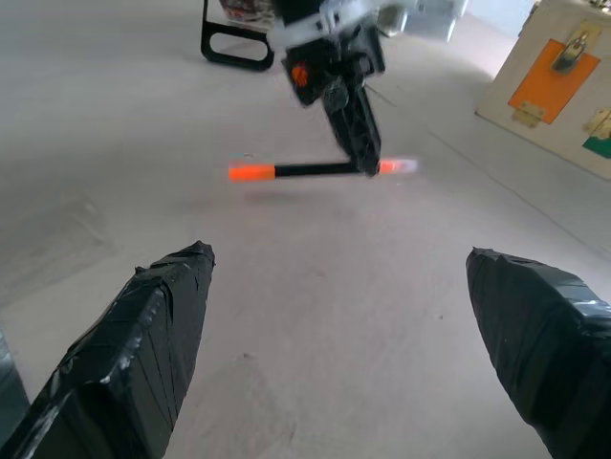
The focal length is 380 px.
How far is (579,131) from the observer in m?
0.373

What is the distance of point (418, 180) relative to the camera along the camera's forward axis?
1.063 ft

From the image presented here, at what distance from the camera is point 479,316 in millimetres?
94

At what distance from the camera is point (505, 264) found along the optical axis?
0.083m

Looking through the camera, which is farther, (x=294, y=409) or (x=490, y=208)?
(x=490, y=208)

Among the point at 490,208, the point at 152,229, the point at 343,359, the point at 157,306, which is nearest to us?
the point at 157,306

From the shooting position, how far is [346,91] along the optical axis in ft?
0.740

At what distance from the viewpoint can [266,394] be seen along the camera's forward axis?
0.633ft

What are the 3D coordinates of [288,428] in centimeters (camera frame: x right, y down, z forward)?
(-0.9, 9.9, 18.5)

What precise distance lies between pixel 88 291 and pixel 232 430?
0.114 metres

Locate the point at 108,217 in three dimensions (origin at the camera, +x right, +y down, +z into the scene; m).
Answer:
(-0.131, -0.008, 0.246)

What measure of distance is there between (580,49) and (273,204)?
0.317 m

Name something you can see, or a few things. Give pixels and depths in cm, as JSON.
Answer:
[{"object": "orange pen", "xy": [305, 171], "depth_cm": 26.9}]

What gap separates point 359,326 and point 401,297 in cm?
3.8

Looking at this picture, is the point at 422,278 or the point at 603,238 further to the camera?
the point at 603,238

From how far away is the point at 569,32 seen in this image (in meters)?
0.340

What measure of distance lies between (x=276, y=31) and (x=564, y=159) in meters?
0.348

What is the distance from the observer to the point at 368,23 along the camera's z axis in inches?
8.40
